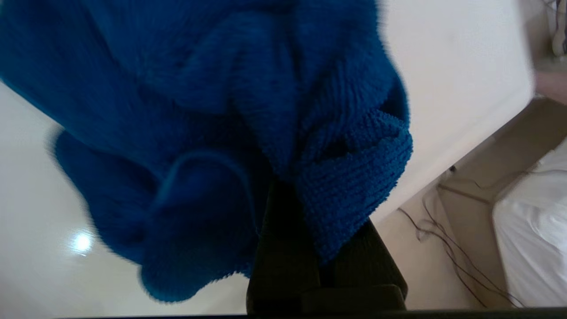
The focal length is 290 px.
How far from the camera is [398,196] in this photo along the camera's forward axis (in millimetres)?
209

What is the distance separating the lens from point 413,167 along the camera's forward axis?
20.1 centimetres
